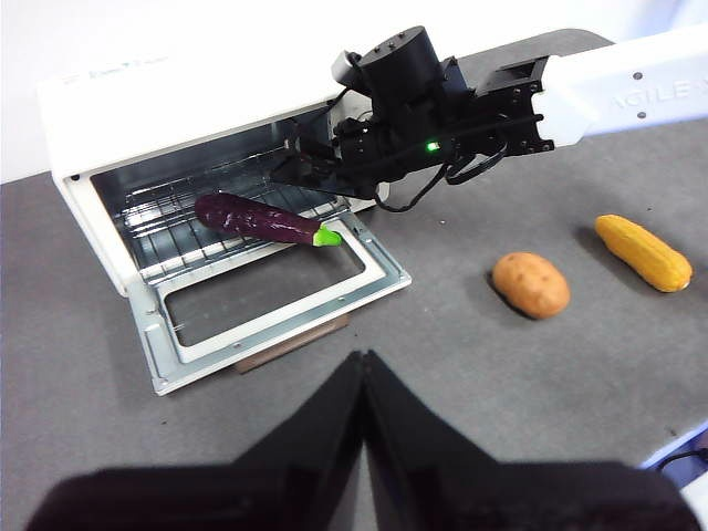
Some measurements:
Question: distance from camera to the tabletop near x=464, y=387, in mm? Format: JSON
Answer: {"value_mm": 527}

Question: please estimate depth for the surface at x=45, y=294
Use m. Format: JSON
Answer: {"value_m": 0.627}

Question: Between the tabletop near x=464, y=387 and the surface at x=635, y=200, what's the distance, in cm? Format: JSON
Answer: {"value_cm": 41.1}

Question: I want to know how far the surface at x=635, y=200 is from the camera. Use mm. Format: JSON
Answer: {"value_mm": 724}

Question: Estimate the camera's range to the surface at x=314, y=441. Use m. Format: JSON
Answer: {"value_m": 0.085}

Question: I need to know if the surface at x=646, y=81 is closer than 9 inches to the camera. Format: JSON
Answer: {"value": false}

